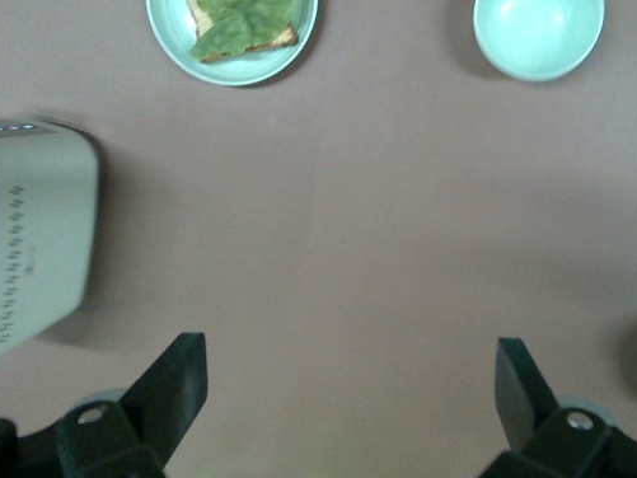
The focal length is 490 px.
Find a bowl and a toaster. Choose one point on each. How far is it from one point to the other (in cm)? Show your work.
Bowl: pixel (538, 17), depth: about 56.1 cm
Toaster: pixel (36, 169), depth: about 50.7 cm
Offset in the image plane: about 56.5 cm
Depth offset = 56.1 - 50.7 = 5.4 cm
Distance = sqrt(offset in the image plane^2 + depth offset^2) = sqrt(56.5^2 + 5.4^2) = 56.8 cm
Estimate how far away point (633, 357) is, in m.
0.621
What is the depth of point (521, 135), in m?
0.588
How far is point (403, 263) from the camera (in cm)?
61.7
